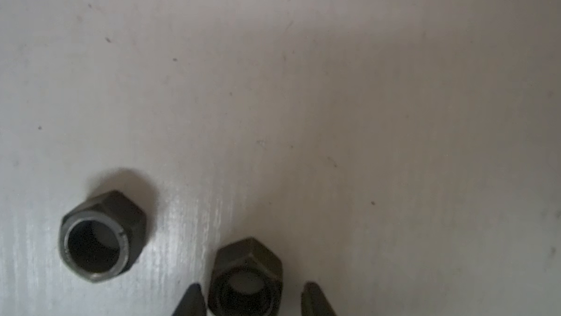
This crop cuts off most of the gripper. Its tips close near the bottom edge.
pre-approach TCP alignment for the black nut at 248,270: left by 0.1 in, then up by 0.5 in
